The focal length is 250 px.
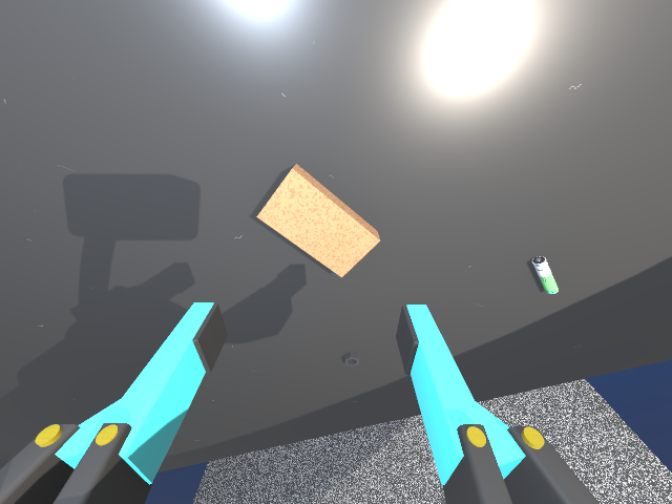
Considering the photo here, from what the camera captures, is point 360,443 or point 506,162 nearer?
point 506,162

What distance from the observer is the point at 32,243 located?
244 mm

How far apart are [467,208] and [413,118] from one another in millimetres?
90

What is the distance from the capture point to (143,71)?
0.176 m

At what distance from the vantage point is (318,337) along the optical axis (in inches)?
11.74

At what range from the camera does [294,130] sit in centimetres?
19.2

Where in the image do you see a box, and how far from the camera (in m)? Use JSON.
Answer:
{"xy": [318, 223], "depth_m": 0.204}

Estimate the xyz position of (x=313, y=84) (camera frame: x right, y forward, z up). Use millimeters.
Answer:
(-16, 177, 118)

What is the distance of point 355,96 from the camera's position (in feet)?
0.591

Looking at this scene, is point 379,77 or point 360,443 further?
point 360,443

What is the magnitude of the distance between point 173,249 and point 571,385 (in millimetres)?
875

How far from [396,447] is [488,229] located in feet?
2.238

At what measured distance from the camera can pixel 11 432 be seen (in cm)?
41.9

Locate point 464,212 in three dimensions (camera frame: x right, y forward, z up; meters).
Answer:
(0.113, 0.220, 0.035)

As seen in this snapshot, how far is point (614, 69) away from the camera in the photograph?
17.0 centimetres

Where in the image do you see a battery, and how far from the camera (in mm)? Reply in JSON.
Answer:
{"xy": [545, 275], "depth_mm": 238}

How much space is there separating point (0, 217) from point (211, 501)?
925 millimetres

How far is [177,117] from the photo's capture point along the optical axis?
0.189 metres

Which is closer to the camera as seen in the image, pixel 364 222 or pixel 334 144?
pixel 334 144
